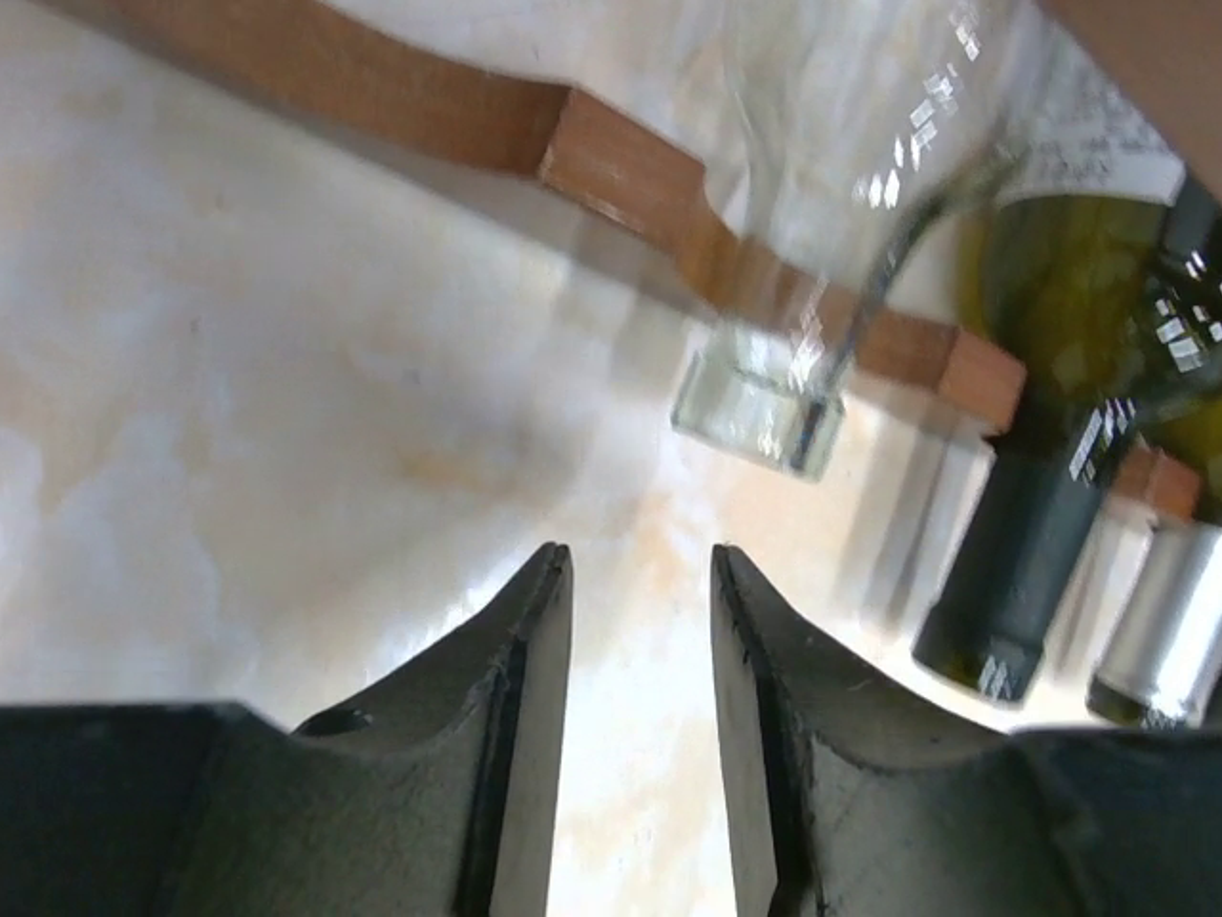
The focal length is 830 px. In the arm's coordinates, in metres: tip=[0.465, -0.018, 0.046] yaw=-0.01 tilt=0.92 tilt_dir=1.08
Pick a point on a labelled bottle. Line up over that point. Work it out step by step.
Labelled bottle: at (1140, 306)
Where the gripper would land: (564, 538)
Error right in the picture ≈ 0.120 m
Error up in the picture ≈ 0.050 m
Picture right, in the arm's axes = (cos(yaw), sin(yaw)) = (cos(-0.01), sin(-0.01)) = (1.000, -0.010)
Picture up, in the arm's axes = (-sin(yaw), cos(yaw)) = (0.010, 1.000)
Move = error right × picture right + error up × picture up = 0.120 × (1.000, -0.010) + 0.050 × (0.010, 1.000) = (0.120, 0.049) m
Goal = tip + move = (0.465, -0.018) + (0.120, 0.049) = (0.585, 0.031) m
Distance to move = √(0.120² + 0.049²) = 0.130 m
Lined up before the move (within 0.02 m)? 0.130 ≥ 0.02, so no
